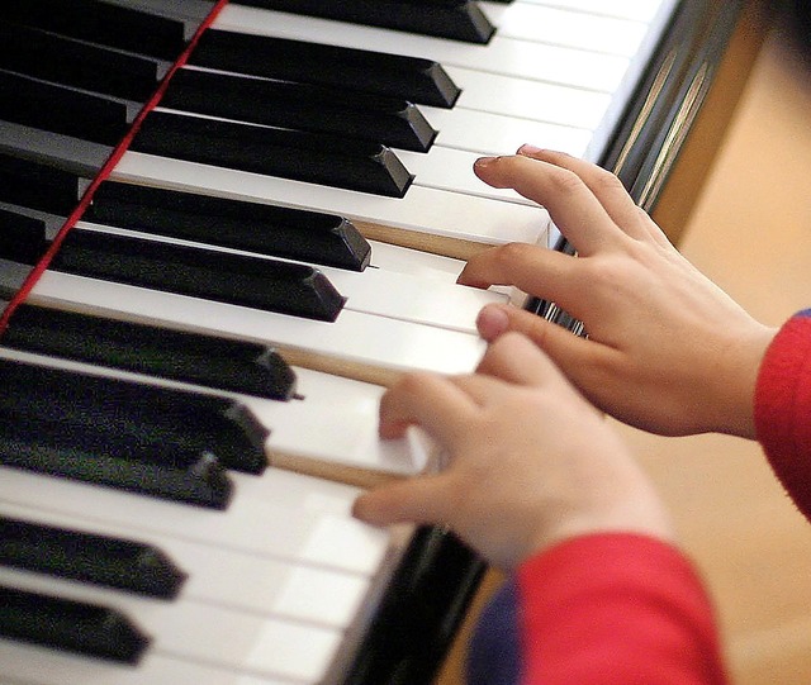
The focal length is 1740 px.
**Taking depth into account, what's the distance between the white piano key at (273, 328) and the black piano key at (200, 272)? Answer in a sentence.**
Between the white piano key at (273, 328) and the black piano key at (200, 272), the distance is 3.1 cm.

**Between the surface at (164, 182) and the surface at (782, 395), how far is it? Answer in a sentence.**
As the crow flies, the surface at (782, 395) to the surface at (164, 182) is 20.8 cm.

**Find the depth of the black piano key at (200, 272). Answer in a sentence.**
The distance between the camera and the black piano key at (200, 272) comes out to 53.2 cm.

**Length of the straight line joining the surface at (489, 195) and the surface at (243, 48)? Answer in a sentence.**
Taking depth into account, the surface at (489, 195) and the surface at (243, 48) are 10.8 cm apart.

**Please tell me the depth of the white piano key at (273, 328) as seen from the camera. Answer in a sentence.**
In camera coordinates, the white piano key at (273, 328) has a depth of 52.0 cm.

